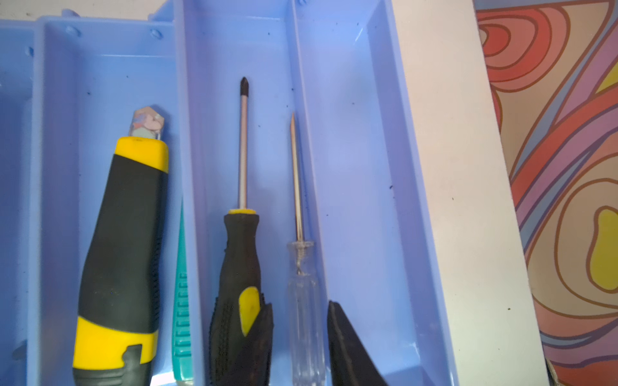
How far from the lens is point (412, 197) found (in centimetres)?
12.5

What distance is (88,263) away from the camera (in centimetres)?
12.1

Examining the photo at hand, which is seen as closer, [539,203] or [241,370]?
[241,370]

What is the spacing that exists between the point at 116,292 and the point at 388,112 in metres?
0.188

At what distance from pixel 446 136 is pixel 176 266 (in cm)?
33.4

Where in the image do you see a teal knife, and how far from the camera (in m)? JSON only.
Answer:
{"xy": [182, 317], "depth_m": 0.126}

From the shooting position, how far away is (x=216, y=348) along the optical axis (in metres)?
0.092

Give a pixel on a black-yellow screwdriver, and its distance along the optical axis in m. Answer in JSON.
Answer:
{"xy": [240, 254], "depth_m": 0.101}

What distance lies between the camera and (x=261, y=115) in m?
0.129

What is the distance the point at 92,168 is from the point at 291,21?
0.152m

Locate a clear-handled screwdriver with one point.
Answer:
(304, 293)

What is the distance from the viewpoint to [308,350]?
4.29 inches

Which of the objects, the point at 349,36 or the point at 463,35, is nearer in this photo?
the point at 349,36

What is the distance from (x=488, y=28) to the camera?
37.5 cm

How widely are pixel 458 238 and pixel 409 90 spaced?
0.623 ft

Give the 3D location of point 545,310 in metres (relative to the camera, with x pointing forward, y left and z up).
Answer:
(0.319, -0.369, -0.163)

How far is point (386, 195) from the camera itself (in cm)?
13.8

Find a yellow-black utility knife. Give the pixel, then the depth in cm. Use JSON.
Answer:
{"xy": [123, 250], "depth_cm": 12.4}

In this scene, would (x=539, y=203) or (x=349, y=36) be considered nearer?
(x=349, y=36)

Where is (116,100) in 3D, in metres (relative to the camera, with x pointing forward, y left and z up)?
(0.148, 0.123, 0.059)

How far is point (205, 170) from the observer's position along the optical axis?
11.4cm
